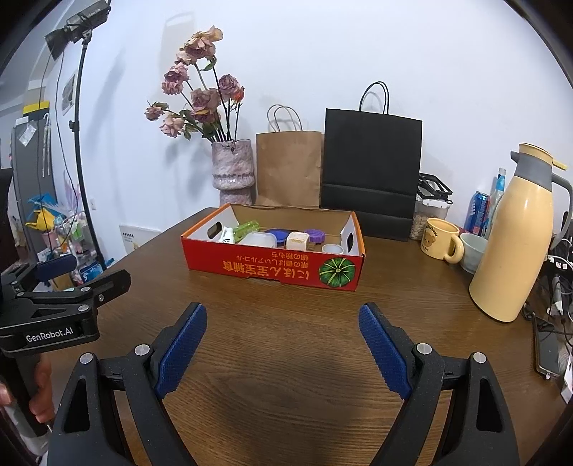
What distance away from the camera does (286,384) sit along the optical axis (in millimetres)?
205

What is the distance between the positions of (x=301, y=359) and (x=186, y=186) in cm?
79.4

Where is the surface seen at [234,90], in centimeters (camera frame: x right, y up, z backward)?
(-11.9, 36.8, -42.8)

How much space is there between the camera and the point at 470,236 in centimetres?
40.5

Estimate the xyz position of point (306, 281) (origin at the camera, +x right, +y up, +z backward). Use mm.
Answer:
(39, -64, -360)

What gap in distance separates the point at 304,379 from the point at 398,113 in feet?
2.165

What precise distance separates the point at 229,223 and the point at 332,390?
448 millimetres

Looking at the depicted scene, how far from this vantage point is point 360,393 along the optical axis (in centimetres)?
18.7

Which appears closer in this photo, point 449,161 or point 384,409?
point 384,409

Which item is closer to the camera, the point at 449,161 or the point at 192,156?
the point at 449,161

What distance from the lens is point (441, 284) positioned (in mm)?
350

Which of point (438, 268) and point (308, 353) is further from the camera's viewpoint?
point (438, 268)

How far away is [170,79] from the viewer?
0.388m

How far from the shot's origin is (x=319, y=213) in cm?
53.1

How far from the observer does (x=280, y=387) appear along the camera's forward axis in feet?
0.660

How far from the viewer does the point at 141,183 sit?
0.878 m

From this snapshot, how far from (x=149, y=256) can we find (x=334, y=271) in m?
0.414

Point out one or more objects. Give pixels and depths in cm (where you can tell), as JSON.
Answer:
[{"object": "bowl", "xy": [472, 251], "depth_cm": 34.8}, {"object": "cream thermos jug", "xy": [511, 244]}, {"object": "purple lid", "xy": [314, 235], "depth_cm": 49.9}, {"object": "clear tub", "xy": [258, 238]}, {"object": "blue lid", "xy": [277, 234]}, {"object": "cream cube", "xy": [297, 240], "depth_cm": 45.5}]
